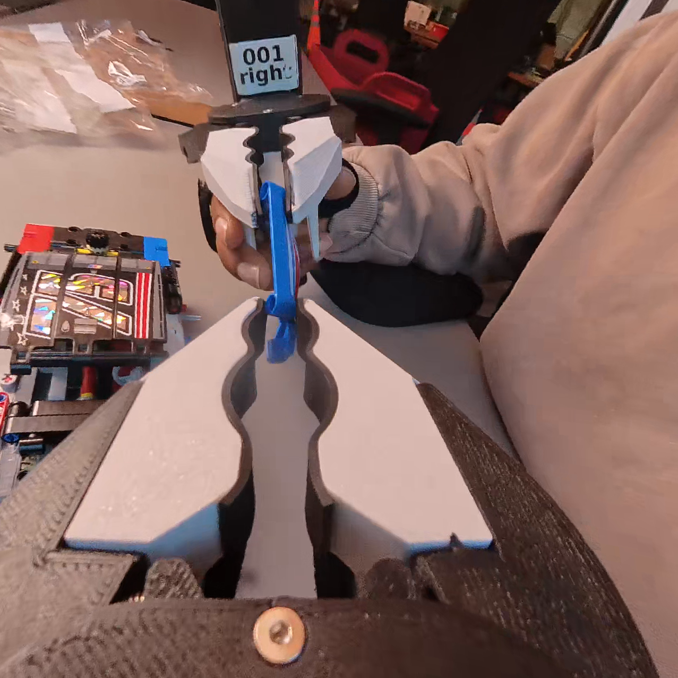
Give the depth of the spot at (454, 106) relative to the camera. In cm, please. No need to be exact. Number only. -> 117
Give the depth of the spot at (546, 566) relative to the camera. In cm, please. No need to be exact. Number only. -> 7
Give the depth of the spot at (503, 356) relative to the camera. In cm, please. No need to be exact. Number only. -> 37
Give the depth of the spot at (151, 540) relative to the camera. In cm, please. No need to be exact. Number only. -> 6
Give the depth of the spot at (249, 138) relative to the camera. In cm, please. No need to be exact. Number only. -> 21
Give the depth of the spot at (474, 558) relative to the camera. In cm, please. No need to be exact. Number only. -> 7
